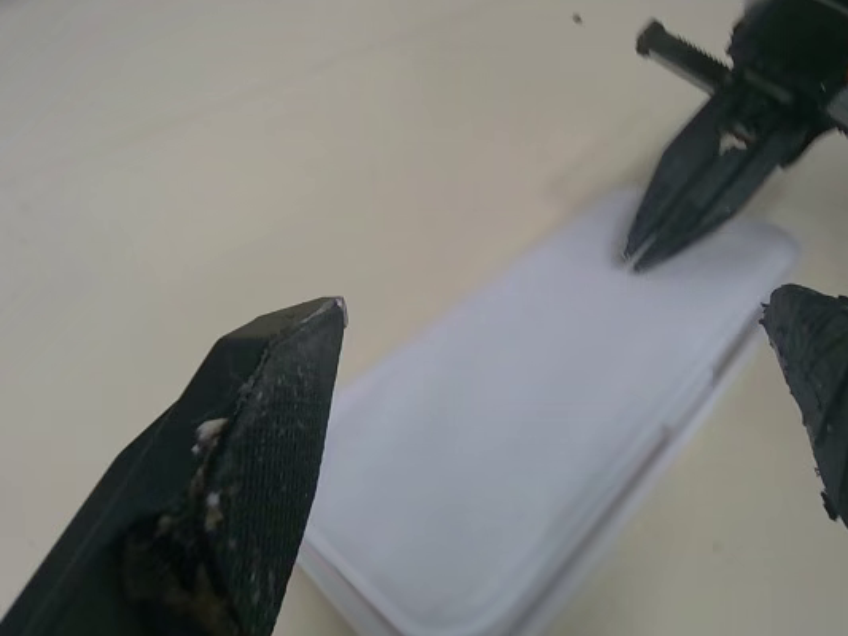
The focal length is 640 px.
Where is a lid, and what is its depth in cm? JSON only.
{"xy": [500, 503], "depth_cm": 19.4}
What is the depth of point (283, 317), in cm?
8.6
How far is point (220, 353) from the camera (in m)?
0.072
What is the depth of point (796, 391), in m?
0.092
